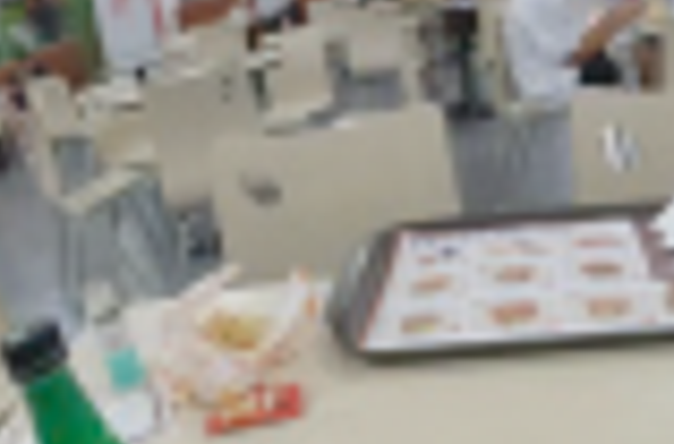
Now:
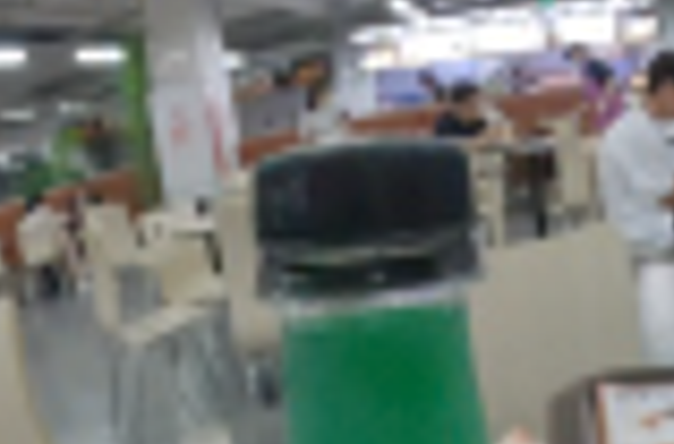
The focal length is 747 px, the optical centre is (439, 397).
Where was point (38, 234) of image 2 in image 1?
out of view
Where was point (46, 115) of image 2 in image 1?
out of view
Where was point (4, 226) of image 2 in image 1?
out of view
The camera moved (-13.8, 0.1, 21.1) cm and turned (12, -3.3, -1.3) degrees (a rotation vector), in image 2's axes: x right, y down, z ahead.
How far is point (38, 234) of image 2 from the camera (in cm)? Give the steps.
In image 1: out of view, so can't triangulate
Depth by eye ≈ 596.0 cm
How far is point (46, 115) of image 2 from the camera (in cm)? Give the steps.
In image 1: out of view, so can't triangulate
Depth by eye ≈ 686.8 cm
